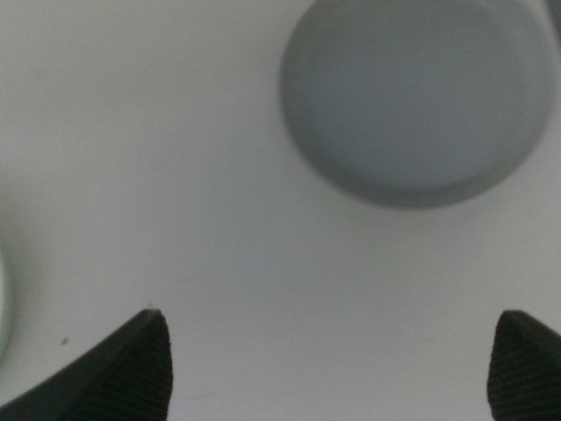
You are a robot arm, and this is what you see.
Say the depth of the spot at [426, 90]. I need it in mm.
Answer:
The spot at [426, 90] sits 374mm from the camera.
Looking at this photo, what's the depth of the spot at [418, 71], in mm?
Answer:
The range from the camera to the spot at [418, 71] is 379mm.
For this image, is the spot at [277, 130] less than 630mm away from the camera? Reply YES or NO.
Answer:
YES.
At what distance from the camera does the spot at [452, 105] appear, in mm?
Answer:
From where the picture was taken, the spot at [452, 105] is about 368mm away.
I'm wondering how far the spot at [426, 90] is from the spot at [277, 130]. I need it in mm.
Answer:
The vector from the spot at [277, 130] to the spot at [426, 90] has a length of 110mm.
